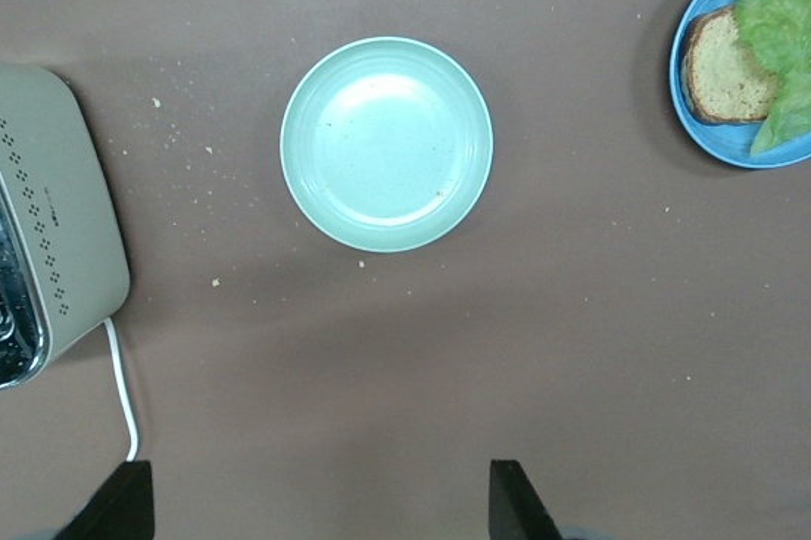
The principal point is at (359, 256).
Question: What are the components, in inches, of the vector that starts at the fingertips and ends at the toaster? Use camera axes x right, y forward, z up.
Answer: (-9.3, 9.2, 2.2)

